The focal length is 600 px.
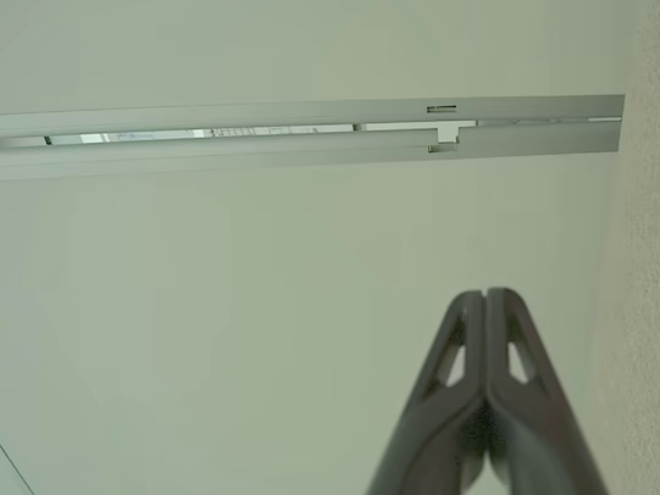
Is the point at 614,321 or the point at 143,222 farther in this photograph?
the point at 143,222

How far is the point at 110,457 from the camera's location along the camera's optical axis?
1.084 m

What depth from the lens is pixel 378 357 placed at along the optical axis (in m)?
0.910

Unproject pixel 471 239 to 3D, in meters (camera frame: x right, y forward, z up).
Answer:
(0.188, 0.785, 0.012)

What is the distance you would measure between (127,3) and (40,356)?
0.543 meters

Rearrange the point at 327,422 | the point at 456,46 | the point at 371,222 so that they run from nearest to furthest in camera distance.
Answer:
the point at 456,46, the point at 371,222, the point at 327,422

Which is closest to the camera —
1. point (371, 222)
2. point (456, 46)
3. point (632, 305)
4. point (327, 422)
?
point (632, 305)

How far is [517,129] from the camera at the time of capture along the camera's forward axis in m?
0.700

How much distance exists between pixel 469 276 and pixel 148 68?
1.512ft

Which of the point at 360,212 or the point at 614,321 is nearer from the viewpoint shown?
the point at 614,321

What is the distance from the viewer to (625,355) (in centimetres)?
36.3

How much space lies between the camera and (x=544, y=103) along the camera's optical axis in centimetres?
68.3

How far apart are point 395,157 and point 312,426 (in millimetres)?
489

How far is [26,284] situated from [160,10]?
433 mm

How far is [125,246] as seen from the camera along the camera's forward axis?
0.851 m

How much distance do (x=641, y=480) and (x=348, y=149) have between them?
49.8cm

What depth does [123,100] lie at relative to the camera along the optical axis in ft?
2.469

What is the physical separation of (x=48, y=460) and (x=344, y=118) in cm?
78.7

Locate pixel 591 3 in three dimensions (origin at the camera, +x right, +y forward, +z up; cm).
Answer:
(28.3, 61.9, 27.1)

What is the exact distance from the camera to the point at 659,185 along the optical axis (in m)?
0.296

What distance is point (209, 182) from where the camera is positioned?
0.786 meters

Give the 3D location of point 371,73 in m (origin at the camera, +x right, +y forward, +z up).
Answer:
(0.050, 0.698, 0.199)

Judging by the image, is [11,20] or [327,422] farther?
[327,422]
